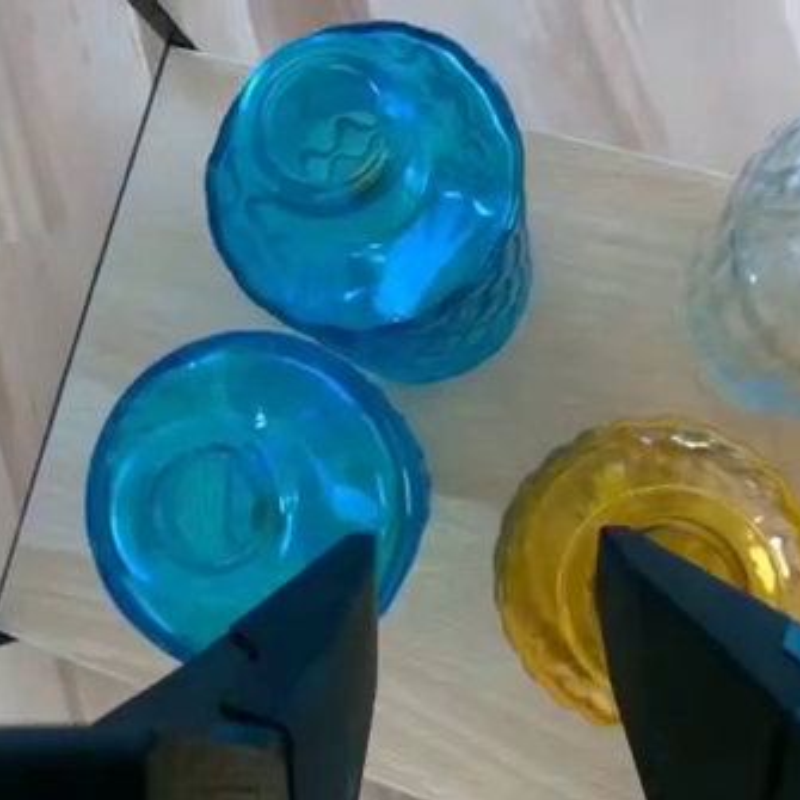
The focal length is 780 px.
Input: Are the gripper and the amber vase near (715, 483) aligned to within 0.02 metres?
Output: No.
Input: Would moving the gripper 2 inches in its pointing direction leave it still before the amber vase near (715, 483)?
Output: No.
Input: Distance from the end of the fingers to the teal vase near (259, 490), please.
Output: Roughly 4.9 centimetres.
